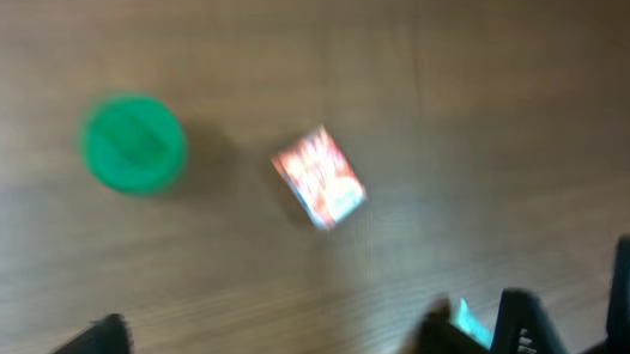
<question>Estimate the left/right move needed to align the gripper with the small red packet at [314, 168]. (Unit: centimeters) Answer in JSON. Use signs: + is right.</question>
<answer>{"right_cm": 3.2}</answer>
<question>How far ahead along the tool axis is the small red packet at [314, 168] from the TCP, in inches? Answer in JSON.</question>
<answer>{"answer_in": 9.9}</answer>
